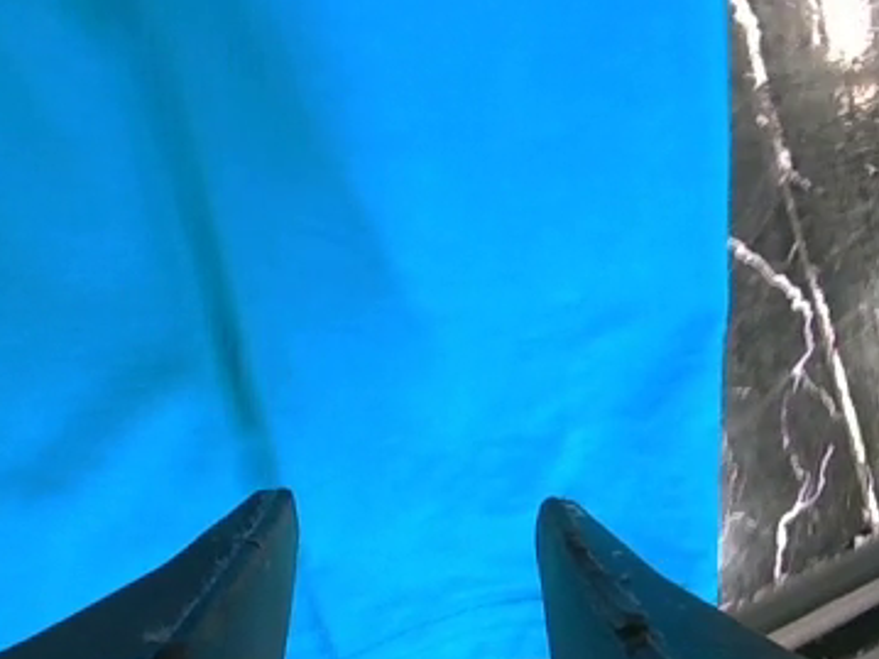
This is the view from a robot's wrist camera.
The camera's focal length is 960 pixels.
Prompt: How far is it from the fingertips to the blue hem at pixel (449,645), in inches? Reply in plain English.
Response: The blue hem at pixel (449,645) is located 4.1 in from the end effector's fingertips.

